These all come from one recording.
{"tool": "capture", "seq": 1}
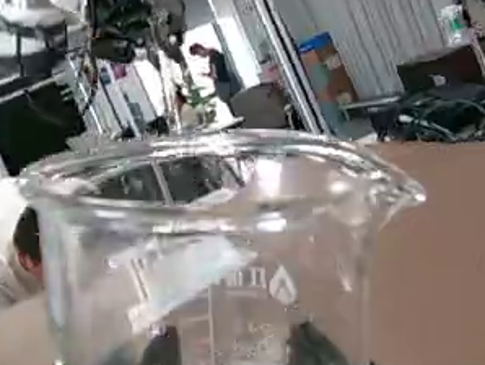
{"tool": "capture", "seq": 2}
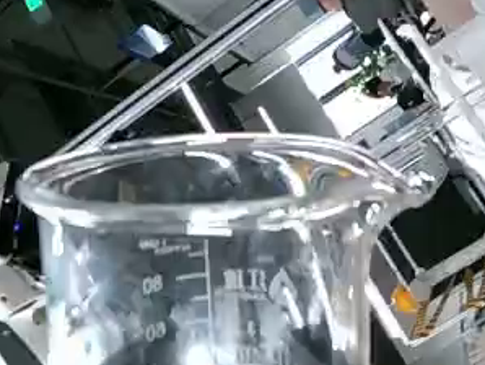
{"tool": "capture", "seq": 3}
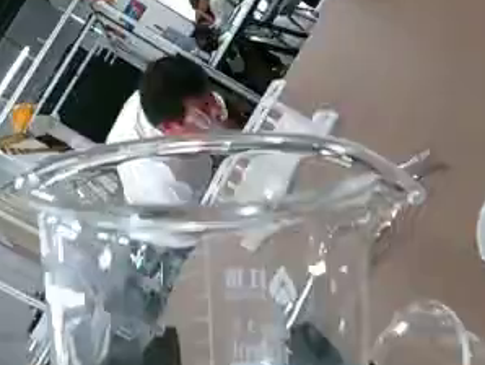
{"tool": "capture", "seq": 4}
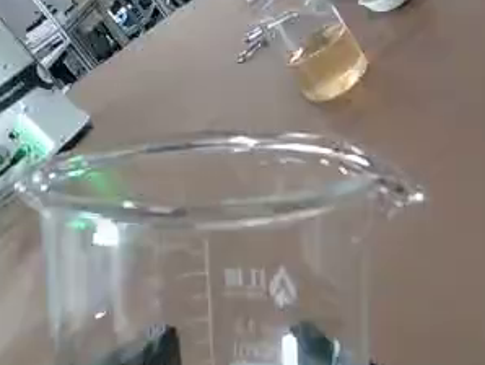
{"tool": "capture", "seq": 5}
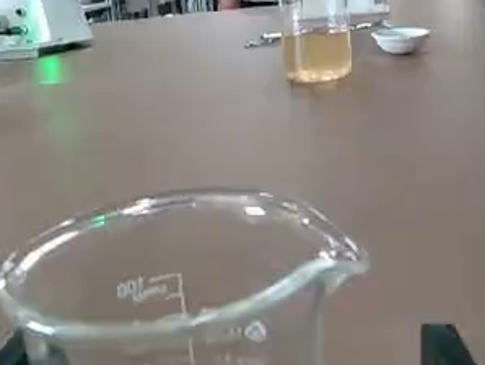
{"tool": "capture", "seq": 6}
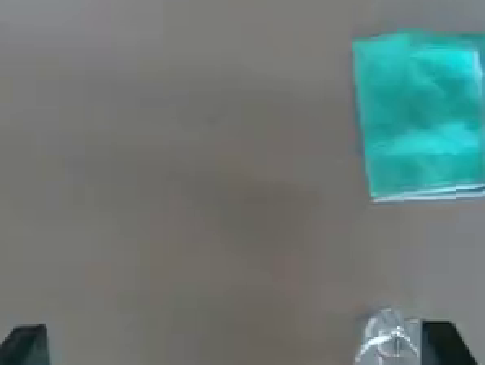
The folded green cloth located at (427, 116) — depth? 537 mm
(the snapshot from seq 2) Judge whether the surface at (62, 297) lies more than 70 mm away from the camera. yes
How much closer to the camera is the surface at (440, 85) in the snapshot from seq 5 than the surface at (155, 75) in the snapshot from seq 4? 607 mm
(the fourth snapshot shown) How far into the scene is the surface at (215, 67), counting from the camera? 951 mm
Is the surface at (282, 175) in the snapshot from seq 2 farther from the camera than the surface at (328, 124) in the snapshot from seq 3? no
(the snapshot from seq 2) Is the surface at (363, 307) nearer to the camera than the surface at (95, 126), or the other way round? the surface at (363, 307)
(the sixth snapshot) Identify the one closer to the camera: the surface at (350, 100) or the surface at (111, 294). the surface at (350, 100)
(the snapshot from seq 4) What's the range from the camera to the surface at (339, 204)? 119 mm
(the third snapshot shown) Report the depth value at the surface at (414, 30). 773 mm
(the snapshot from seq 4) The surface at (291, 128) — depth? 599 mm
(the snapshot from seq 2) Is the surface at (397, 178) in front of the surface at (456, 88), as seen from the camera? yes
